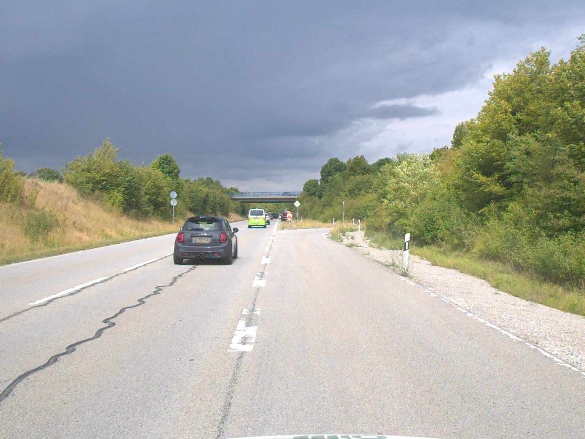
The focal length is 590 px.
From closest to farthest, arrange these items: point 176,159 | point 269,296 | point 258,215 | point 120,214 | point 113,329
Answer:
point 113,329 → point 269,296 → point 120,214 → point 258,215 → point 176,159

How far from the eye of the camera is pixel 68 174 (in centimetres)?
4695

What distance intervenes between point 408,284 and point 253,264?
19.8 feet

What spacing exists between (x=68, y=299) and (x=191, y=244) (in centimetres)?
634

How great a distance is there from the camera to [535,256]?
48.3 feet

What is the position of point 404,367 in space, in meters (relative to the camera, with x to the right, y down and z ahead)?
(1.11, 1.40, 5.85)

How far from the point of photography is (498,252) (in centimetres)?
1873

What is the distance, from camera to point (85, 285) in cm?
1242

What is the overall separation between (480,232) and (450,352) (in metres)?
16.9

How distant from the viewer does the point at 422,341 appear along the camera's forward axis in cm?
695

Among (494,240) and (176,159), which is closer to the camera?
(494,240)

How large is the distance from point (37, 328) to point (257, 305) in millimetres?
3331

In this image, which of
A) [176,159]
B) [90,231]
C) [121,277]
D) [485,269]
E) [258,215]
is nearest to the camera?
[121,277]

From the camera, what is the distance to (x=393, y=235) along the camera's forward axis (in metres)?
34.0

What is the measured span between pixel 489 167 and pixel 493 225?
4.35 meters

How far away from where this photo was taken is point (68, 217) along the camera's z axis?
35.5m

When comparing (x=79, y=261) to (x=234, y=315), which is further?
(x=79, y=261)

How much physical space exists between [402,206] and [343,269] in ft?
56.2

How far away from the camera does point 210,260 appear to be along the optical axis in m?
18.8

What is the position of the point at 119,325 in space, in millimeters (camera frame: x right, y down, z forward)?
(-2326, 1354, 8008)

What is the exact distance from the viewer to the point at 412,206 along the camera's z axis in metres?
31.8

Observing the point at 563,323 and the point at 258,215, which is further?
the point at 258,215

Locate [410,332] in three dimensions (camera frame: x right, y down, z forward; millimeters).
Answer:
(1508, 1374, 7515)
